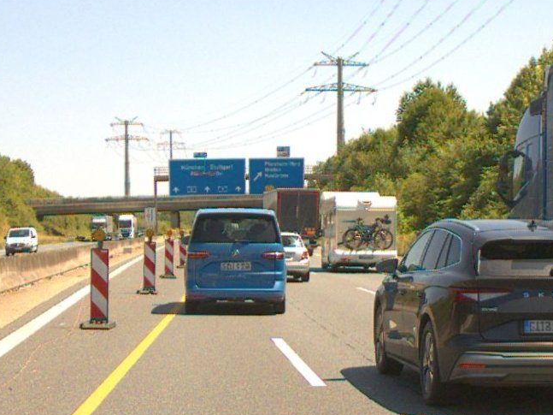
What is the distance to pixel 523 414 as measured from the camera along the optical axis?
38.0 feet

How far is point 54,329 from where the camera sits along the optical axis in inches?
829

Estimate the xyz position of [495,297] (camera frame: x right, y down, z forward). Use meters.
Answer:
(1.77, 0.70, 11.22)

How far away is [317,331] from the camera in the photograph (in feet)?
69.6

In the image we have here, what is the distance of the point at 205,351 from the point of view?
17.6 m

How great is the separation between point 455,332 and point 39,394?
4.02m

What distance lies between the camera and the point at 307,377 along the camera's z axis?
1449 cm

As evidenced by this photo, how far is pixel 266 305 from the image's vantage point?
2539cm

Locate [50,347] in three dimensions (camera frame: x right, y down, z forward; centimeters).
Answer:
(-294, 173, 1786)

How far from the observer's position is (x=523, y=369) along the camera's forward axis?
36.4 feet

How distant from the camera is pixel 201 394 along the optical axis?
1303cm

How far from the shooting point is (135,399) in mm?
12586

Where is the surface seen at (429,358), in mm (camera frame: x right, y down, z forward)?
(1380, 1294, 12463)

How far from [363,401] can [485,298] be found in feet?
5.83

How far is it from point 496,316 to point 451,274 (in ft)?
3.26
